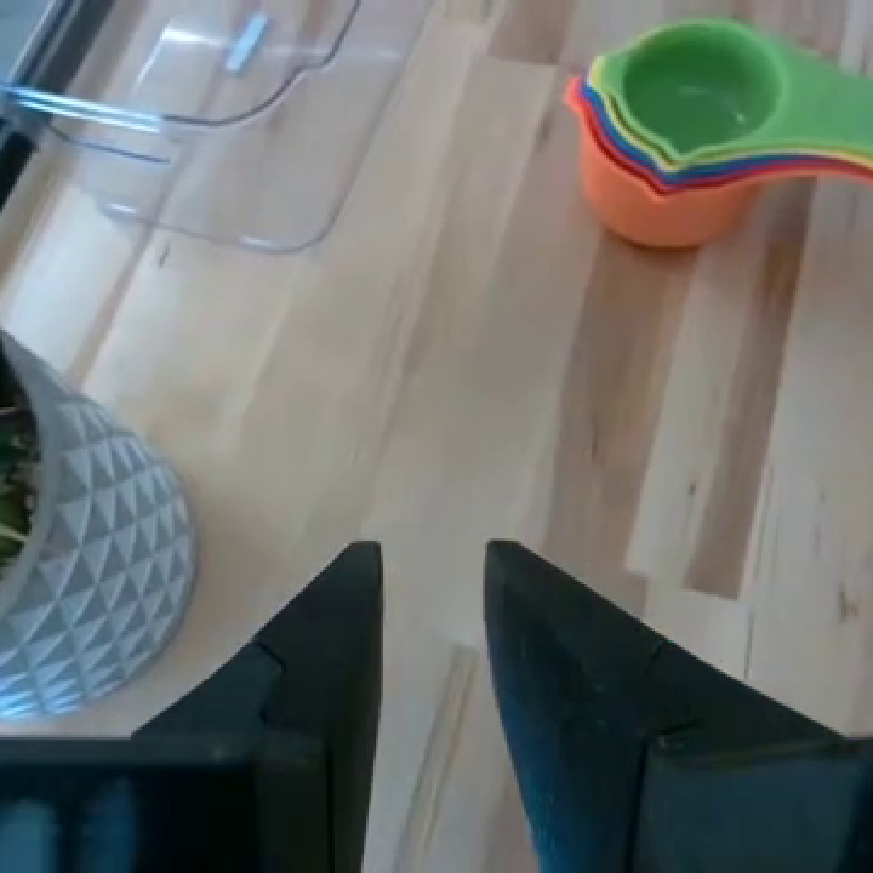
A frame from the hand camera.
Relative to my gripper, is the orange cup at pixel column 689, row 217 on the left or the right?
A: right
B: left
A
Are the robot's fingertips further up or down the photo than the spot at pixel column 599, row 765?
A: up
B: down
A
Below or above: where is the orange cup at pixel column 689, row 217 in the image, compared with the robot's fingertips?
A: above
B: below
A
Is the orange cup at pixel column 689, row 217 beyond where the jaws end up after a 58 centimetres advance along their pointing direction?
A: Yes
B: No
B
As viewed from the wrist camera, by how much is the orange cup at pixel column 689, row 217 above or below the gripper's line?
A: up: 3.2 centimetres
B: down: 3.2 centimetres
A
